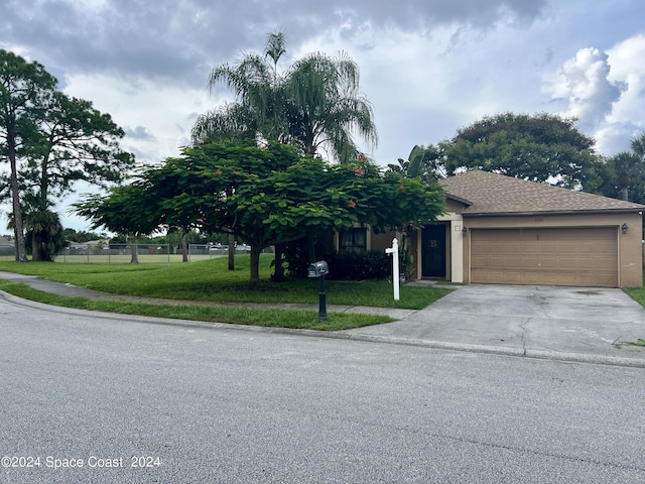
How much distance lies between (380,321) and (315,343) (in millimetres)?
2018

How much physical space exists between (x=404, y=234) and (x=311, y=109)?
242 inches

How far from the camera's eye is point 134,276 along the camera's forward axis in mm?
20953

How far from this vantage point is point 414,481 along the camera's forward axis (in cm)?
304

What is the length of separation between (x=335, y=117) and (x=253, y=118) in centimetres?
328

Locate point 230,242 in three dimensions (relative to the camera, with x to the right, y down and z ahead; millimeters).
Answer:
(-4679, 26, 22594)

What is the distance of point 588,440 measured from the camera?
3.74 metres

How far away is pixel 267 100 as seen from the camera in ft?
57.5

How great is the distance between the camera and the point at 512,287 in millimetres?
15648

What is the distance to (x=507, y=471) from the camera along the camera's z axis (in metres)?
3.18

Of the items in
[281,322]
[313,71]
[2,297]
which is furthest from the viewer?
[313,71]

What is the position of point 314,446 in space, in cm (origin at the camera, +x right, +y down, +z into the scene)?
(-6, 163, 357)

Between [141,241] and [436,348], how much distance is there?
7353cm

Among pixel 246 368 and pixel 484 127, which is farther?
pixel 484 127

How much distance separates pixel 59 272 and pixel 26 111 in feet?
64.0

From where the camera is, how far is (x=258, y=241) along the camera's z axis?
14.4 meters

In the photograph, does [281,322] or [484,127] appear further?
[484,127]

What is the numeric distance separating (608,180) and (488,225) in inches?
866

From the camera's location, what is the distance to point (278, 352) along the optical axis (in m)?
6.88

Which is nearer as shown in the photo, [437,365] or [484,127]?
[437,365]

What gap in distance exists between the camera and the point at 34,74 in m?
35.4

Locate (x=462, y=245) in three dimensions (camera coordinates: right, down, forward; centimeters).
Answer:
(541, 14, 1725)

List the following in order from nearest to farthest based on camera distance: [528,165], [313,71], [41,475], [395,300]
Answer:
[41,475] < [395,300] < [313,71] < [528,165]
